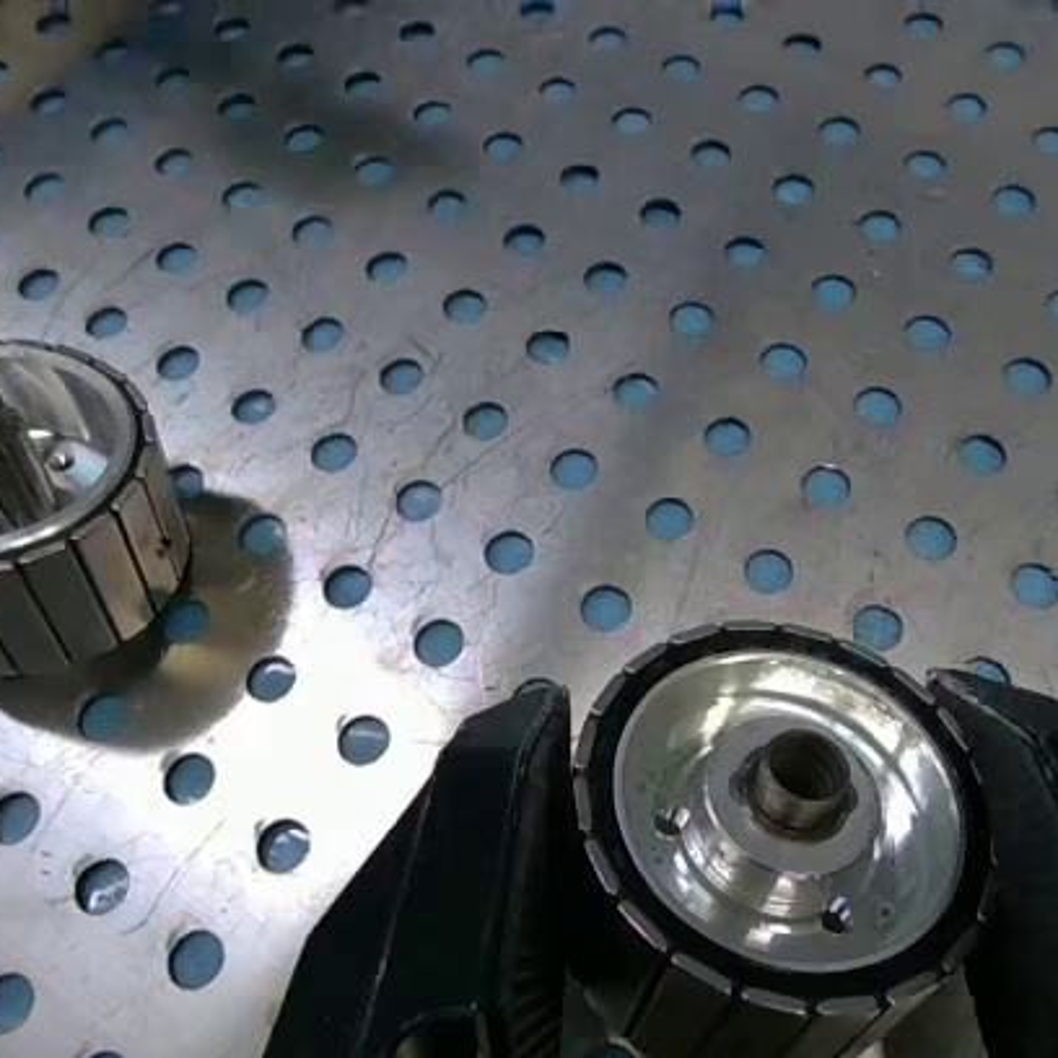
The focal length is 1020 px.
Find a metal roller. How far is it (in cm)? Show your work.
Position in the image: (787, 869)
Endpoints: (582, 853), (989, 853)
Span in the image = 989 − 582 = 407 px
Actual span ≈ 3.5 cm
Depth = focal length × actual span / span in the image = 1020 × 3.5 / 407 = 8.8 cm
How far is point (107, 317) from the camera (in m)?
0.155
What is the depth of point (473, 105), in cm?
17.1
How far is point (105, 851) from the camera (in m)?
0.118
